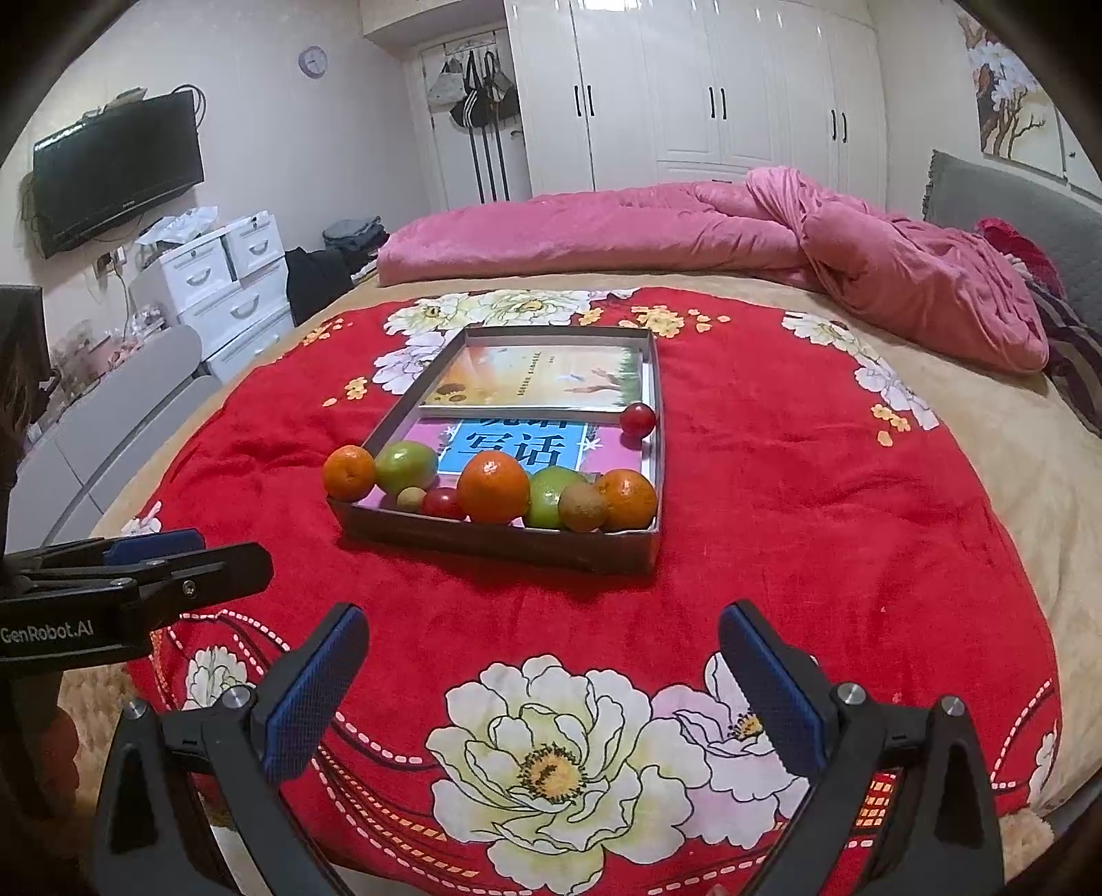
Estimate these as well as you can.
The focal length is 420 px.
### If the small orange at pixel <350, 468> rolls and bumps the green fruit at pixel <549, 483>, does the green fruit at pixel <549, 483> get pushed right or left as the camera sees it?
right

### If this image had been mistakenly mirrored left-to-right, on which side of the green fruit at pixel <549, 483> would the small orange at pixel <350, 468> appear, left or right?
right

